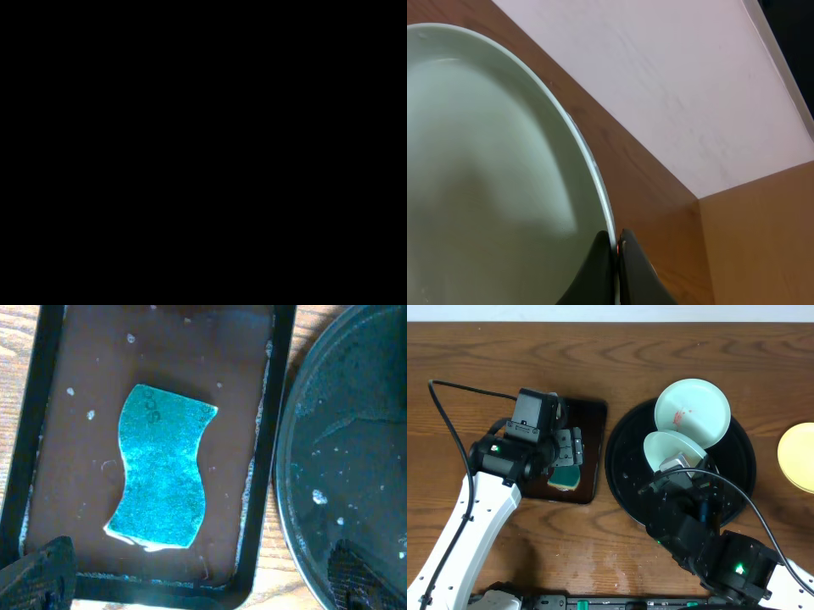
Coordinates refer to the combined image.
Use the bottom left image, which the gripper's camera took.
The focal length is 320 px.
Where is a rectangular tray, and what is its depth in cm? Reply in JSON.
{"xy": [34, 413], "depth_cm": 23.6}
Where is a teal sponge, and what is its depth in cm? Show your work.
Location: (162, 466)
Edge pixels: (151, 550), (170, 393)
Size in the image = √((170 − 151)² + (550 − 393)²) = 158 px
Actual size ≈ 13.1 cm
Depth = focal length × actual size / size in the image = 320 × 13.1 / 158 = 26.5 cm
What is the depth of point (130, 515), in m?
0.257
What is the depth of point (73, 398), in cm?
25.5
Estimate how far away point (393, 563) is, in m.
0.294
